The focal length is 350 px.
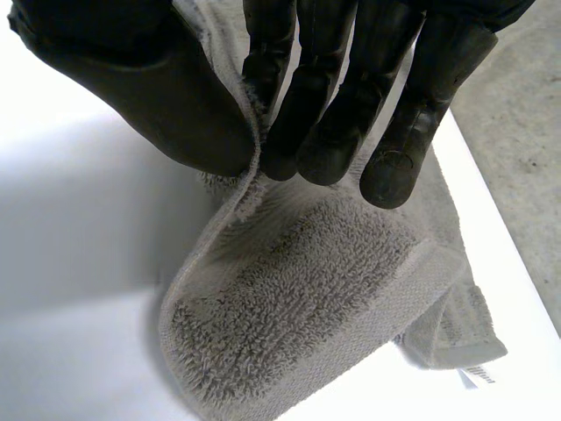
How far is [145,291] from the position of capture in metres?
0.14

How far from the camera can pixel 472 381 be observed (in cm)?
26.9

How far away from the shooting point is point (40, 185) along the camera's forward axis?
13.6cm

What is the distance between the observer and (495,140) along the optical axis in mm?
604

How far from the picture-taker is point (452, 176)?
1.588ft

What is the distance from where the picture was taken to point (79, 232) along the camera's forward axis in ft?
0.45

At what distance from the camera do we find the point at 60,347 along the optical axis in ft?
0.39

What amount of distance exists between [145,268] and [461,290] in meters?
0.29

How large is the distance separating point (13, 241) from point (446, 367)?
0.27m

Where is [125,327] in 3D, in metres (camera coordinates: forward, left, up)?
(0.134, 0.059, -0.047)

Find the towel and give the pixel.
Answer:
[290,297]

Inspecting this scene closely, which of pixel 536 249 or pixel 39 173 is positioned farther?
pixel 536 249

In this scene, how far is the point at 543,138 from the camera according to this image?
559 millimetres

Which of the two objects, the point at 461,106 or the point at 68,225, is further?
the point at 461,106

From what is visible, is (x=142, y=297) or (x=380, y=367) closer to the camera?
(x=142, y=297)

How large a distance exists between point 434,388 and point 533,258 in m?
0.48

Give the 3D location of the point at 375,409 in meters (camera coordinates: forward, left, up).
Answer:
(0.189, -0.054, -0.111)

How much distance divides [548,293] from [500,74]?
0.38m
